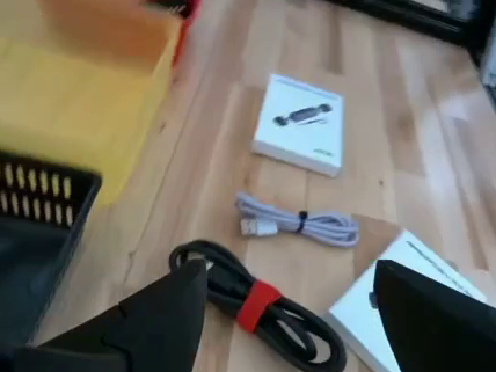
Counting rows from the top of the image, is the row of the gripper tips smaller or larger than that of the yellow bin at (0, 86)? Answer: larger
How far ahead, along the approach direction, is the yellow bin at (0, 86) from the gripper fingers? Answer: 0.241 m
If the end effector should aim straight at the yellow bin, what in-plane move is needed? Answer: left by 0.234 m and up by 0.048 m
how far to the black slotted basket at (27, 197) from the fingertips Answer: 0.203 m
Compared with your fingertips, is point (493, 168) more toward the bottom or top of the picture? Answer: top
